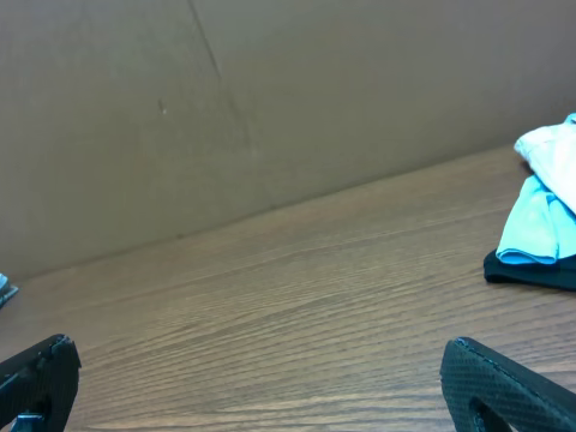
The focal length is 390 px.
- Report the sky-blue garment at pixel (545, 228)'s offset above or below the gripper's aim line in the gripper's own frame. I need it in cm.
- 7.6 cm down
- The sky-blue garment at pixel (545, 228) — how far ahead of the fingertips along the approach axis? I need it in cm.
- 22.4 cm
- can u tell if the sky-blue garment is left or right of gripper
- right
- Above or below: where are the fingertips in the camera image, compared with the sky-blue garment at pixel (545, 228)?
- below
